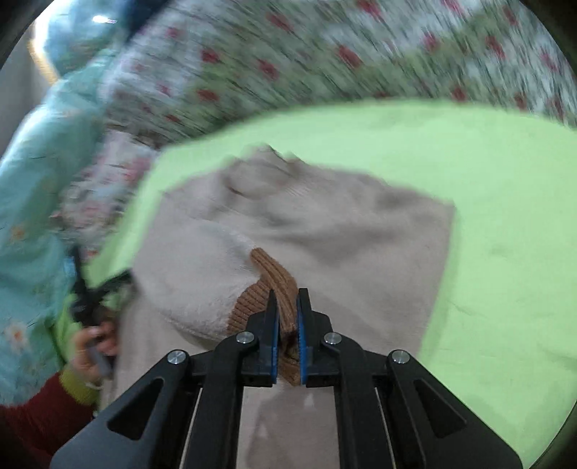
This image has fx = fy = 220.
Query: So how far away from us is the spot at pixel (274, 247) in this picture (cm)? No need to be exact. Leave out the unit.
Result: 26
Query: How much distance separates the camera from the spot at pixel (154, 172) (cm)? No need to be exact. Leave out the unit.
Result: 51
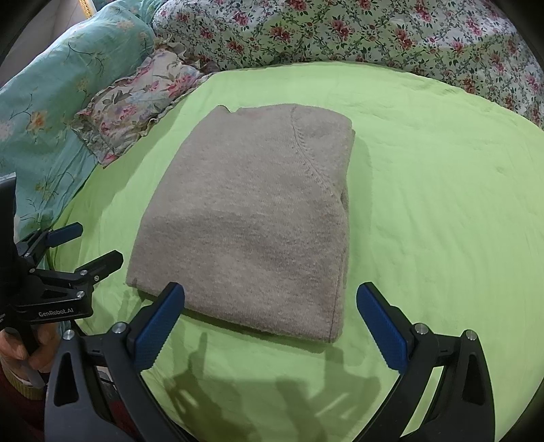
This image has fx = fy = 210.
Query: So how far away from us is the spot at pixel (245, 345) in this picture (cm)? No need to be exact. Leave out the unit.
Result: 17
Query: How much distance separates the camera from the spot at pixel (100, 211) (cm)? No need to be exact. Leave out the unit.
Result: 35
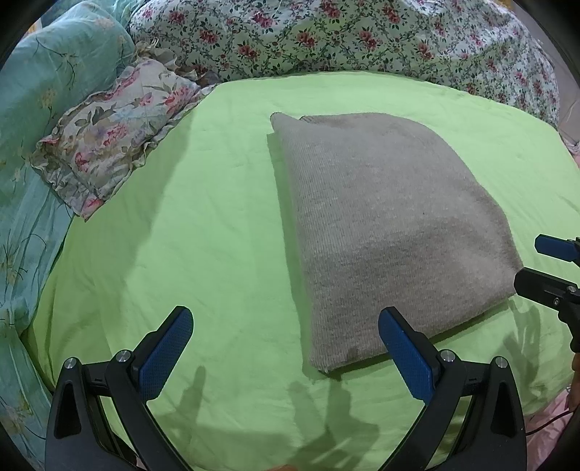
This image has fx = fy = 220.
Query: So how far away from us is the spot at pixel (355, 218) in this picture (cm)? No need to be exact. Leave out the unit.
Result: 17
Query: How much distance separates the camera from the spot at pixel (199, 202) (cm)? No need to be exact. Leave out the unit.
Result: 28
